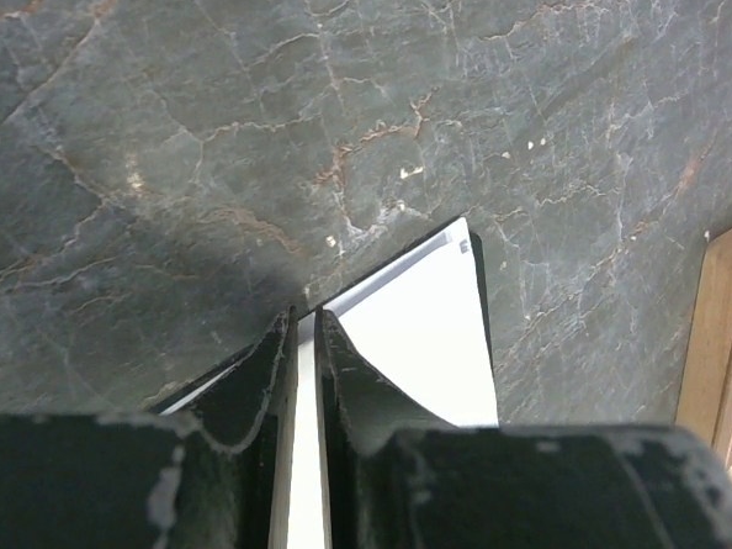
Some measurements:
Q: Need depth of the files located at 422,341 from the camera. [mm]
A: 186 mm
Q: Would you say the files located at 422,341 is left or right of the gripper?
A: Right
